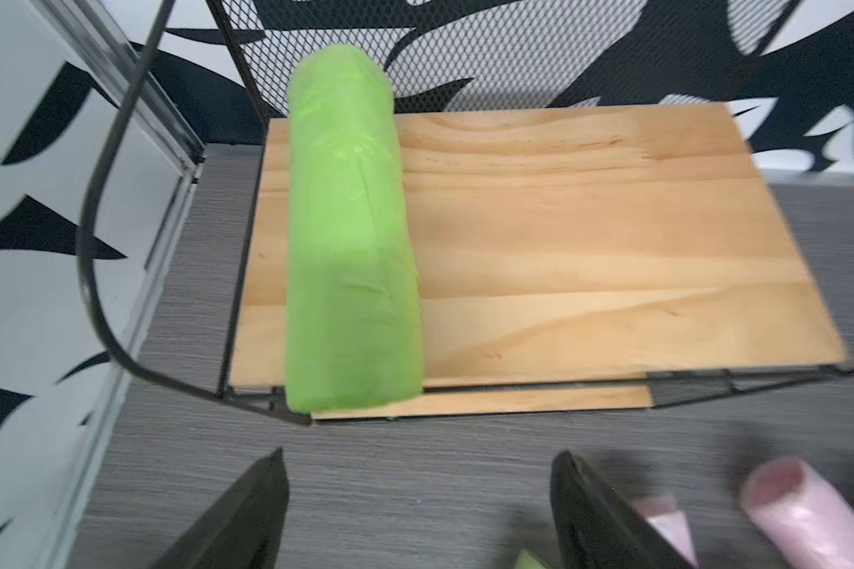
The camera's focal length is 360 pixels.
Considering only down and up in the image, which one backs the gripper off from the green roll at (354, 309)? Down.
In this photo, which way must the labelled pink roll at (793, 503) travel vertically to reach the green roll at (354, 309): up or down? Up.
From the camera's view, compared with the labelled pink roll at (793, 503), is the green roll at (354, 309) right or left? Left.
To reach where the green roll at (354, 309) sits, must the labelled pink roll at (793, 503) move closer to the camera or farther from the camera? Closer.
